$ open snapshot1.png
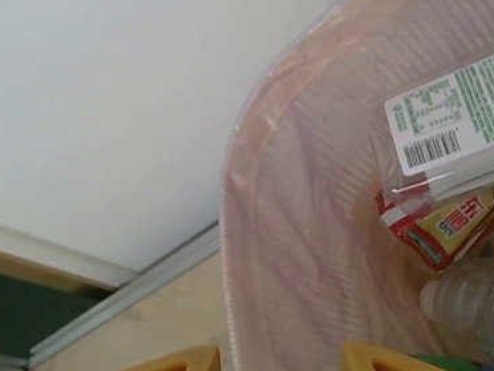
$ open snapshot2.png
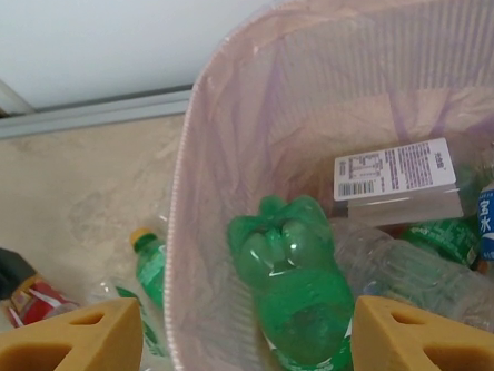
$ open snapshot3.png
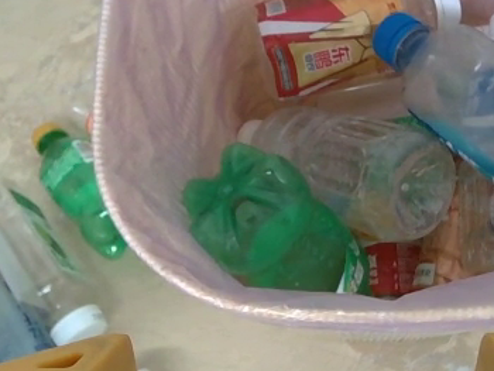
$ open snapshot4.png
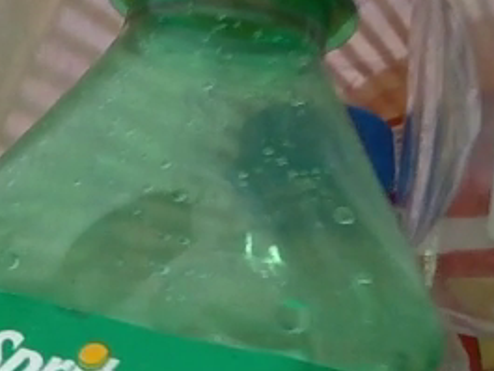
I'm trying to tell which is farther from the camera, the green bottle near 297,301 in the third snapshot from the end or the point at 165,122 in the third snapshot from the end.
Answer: The point at 165,122 in the third snapshot from the end
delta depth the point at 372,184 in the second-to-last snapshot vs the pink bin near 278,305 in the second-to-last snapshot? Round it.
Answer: 0.12 m
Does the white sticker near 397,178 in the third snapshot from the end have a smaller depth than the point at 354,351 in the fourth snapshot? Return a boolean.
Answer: False
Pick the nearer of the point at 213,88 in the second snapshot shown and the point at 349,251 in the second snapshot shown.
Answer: The point at 213,88 in the second snapshot shown
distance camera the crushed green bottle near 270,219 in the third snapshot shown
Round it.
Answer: 0.25 m
